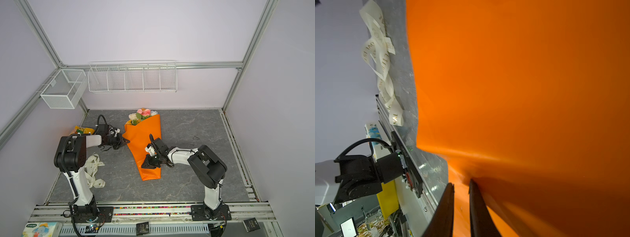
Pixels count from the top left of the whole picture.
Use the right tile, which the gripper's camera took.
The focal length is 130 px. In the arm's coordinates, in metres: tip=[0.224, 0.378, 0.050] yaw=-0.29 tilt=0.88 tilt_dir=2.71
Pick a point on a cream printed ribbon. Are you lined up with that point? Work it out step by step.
Cream printed ribbon: at (384, 67)
Going straight down, the gripper lands at: (493, 164)
Error right in the picture ≈ -0.277 m
Error up in the picture ≈ 0.068 m
Picture right, in the arm's axes = (cos(yaw), sin(yaw)) = (cos(-0.29), sin(-0.29)) = (0.958, -0.286)
Picture up, in the arm's axes = (-sin(yaw), cos(yaw)) = (0.286, 0.958)
Move = error right * picture right + error up * picture up = -0.277 * (0.958, -0.286) + 0.068 * (0.286, 0.958) = (-0.246, 0.144) m
Target = tip + move = (0.224, 0.378) + (-0.246, 0.144) = (-0.022, 0.522) m
Distance to move = sqrt((-0.246)^2 + 0.144^2) = 0.285 m
Lined up (within 0.02 m)? 0.285 >= 0.02, so no
